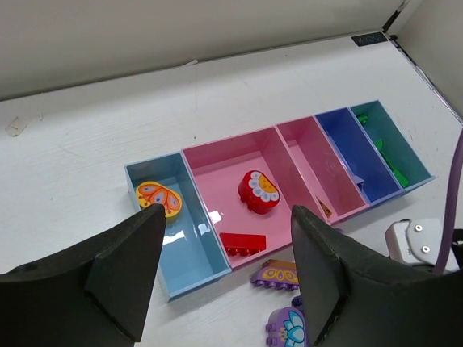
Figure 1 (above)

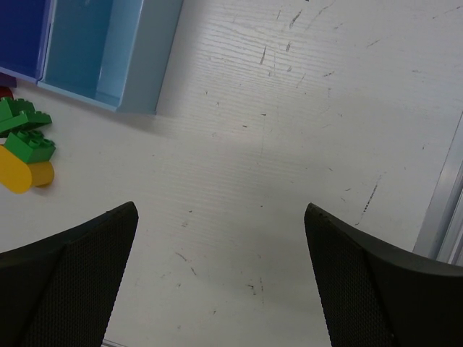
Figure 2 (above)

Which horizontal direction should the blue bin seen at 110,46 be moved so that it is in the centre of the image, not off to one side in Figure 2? right
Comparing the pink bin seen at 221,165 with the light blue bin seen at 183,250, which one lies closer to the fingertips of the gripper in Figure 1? the light blue bin
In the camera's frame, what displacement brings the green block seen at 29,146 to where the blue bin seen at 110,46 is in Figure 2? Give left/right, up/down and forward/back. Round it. 0.09 m right / 0.10 m up / 0.01 m back
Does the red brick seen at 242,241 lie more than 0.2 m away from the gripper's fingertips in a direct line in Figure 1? yes
